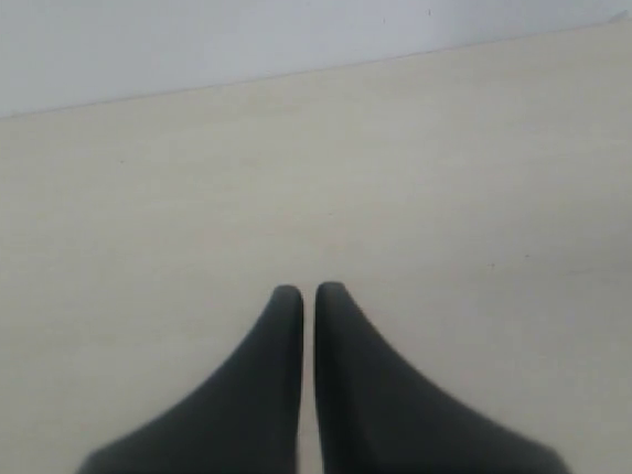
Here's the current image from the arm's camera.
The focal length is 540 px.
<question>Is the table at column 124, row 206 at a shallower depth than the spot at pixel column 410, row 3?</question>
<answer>yes</answer>
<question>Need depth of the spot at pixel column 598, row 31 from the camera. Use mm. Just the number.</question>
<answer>626</answer>
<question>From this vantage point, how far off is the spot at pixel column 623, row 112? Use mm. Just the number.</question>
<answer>481</answer>
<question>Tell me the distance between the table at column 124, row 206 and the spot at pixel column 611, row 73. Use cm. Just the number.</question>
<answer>49.1</answer>
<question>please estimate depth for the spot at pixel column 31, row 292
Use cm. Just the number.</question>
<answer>41.7</answer>
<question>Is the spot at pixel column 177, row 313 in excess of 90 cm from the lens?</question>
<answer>no</answer>
